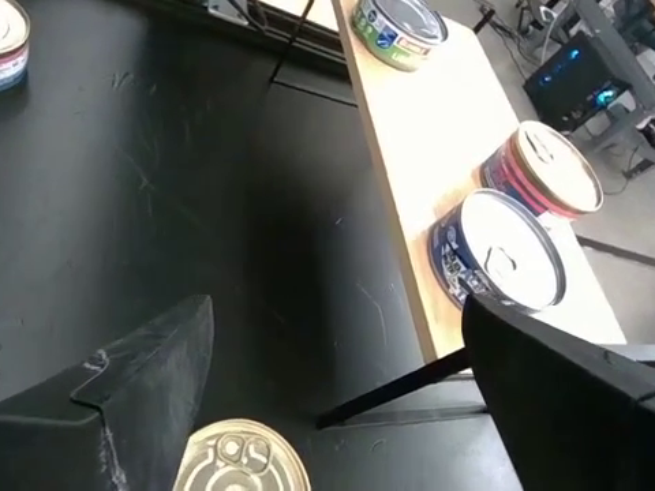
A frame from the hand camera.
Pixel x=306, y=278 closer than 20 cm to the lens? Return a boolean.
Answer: False
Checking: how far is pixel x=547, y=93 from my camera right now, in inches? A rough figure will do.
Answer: Approx. 118 in
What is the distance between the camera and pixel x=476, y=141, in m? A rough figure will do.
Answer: Approx. 0.40 m
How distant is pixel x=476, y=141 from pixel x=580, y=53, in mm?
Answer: Approx. 3080 mm
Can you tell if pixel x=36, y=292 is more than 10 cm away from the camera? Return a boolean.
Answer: True
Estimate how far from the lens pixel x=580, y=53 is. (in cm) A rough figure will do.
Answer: Approx. 286 cm
